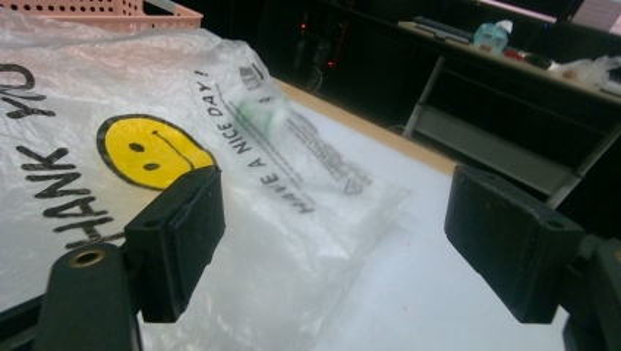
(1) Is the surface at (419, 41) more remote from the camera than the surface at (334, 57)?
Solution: no
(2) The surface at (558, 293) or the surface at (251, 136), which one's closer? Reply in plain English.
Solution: In this photo, of the surface at (251, 136) and the surface at (558, 293), the one closer to the camera is the surface at (558, 293).
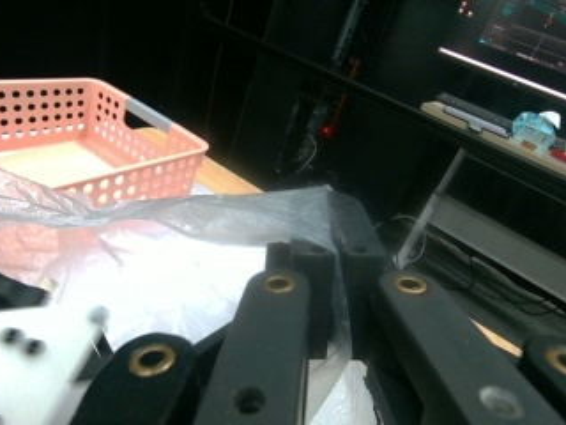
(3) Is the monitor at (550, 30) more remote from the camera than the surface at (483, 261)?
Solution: no
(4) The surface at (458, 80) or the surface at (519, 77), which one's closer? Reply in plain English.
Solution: In this photo, of the surface at (519, 77) and the surface at (458, 80), the one closer to the camera is the surface at (519, 77).
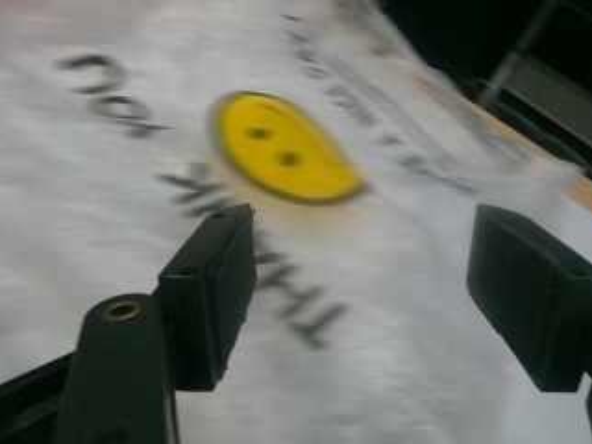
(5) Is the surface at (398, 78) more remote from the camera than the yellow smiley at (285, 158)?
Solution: yes
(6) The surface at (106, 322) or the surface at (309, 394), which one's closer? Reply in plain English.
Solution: In this photo, of the surface at (309, 394) and the surface at (106, 322), the one closer to the camera is the surface at (106, 322).
